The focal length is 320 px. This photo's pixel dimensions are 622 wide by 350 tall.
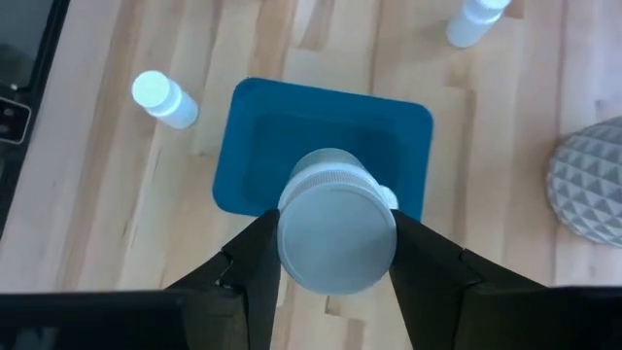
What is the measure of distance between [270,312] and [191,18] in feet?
1.286

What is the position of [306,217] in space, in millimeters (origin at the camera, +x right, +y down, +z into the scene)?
(-1, 13, 93)

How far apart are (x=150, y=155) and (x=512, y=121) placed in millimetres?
411

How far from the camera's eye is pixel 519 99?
1.172ft

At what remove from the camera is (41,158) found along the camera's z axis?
1.181 feet

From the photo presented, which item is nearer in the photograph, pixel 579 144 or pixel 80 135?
pixel 579 144

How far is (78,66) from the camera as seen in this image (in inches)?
14.72

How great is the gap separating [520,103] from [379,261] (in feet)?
1.169

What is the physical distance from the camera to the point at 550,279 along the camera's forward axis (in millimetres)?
330

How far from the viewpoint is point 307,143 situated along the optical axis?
35.5 cm

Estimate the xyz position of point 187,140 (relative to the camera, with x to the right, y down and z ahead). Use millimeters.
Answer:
(-138, -38, 360)

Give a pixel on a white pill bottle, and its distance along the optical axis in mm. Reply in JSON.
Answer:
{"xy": [337, 233], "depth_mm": 94}

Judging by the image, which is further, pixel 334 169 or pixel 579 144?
pixel 579 144

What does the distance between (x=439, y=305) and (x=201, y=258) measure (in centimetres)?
31.5

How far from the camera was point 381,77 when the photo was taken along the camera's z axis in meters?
0.365

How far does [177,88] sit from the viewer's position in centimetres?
31.0

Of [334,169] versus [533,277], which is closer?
[334,169]

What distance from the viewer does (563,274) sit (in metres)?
0.330
